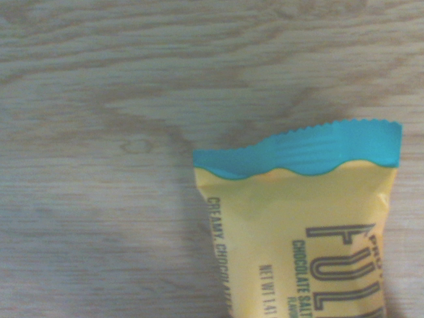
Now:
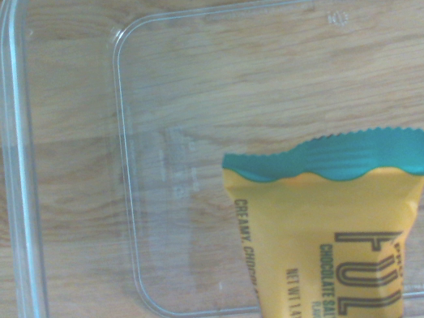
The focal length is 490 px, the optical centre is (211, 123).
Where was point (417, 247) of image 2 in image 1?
out of view
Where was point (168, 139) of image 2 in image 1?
out of view
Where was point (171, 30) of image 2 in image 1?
out of view
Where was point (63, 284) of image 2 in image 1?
out of view
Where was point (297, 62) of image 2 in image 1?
out of view
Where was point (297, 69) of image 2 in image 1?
out of view
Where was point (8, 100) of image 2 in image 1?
out of view
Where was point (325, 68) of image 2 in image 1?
out of view
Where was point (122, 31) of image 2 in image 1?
out of view
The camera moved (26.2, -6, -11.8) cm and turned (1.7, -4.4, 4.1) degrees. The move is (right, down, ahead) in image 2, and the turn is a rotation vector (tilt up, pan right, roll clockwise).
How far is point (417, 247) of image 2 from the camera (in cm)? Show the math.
Match in image 1: out of view, so can't triangulate
Depth ~ 23.8 cm
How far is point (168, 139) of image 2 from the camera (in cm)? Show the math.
Match in image 1: out of view, so can't triangulate
Depth ~ 25.0 cm
